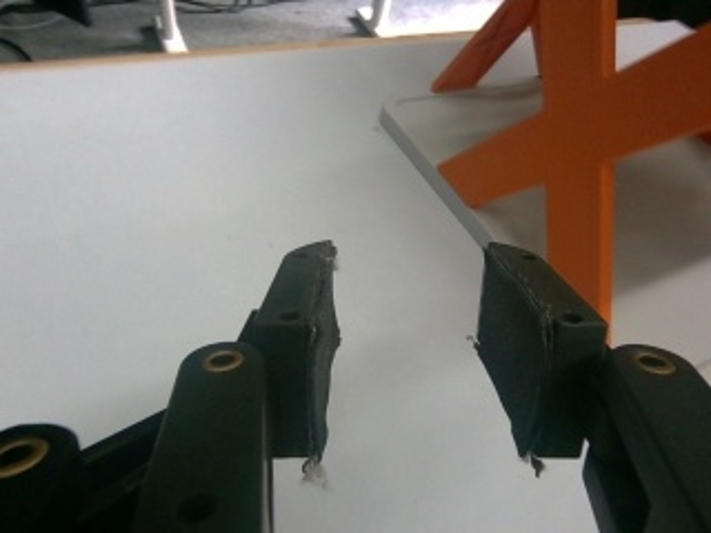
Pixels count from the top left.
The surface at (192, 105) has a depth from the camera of thirty-two centimetres.
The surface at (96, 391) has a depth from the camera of nineteen centimetres.
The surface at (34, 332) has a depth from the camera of twenty centimetres.
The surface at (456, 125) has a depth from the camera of thirty-three centimetres.
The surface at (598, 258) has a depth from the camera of twenty centimetres.
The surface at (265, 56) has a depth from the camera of thirty-eight centimetres.
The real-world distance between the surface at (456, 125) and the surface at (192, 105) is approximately eighteen centimetres.
